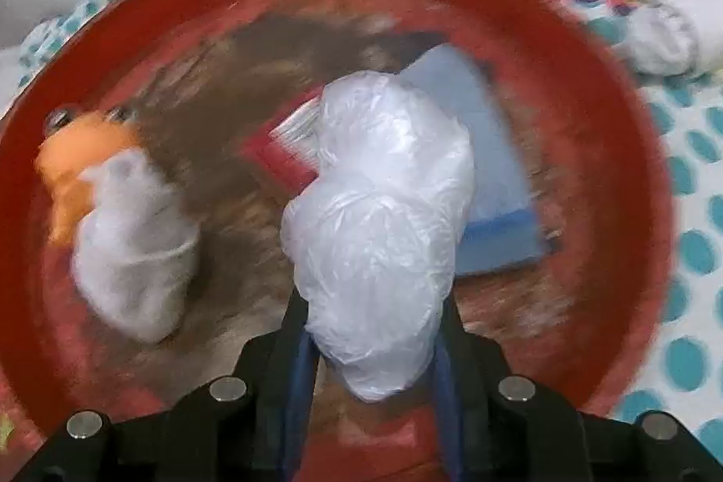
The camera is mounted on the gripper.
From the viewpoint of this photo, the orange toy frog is 19 centimetres away.
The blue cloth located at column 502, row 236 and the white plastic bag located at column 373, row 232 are 9 centimetres apart.
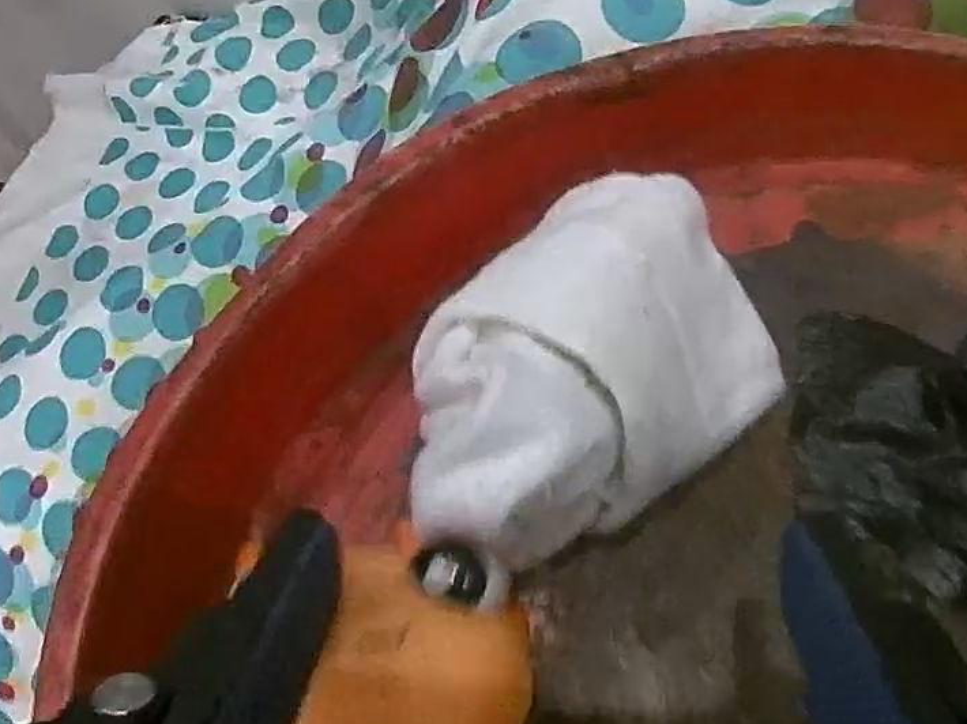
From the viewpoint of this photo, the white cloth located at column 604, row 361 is 14 centimetres away.
